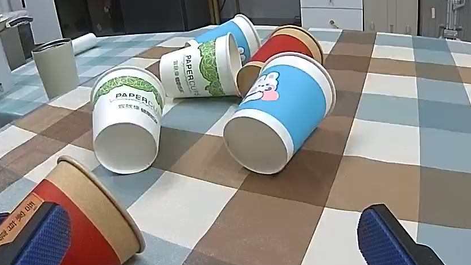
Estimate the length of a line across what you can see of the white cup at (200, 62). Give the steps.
Physical size ≈ 6.1 cm
Edges: (199, 43), (202, 96)
Apparent size = sqrt((202 - 199)^2 + (96 - 43)^2) = 53 px
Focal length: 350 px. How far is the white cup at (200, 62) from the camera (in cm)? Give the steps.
Depth = focal length * physical size / apparent size = 350 * 6.1 / 53 = 40.3 cm
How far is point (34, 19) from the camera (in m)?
3.363
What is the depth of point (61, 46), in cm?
66.9
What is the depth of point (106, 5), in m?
2.860
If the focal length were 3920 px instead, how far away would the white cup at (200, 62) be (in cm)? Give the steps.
Depth = focal length * physical size / apparent size = 3920 * 6.1 / 53 = 451.2 cm
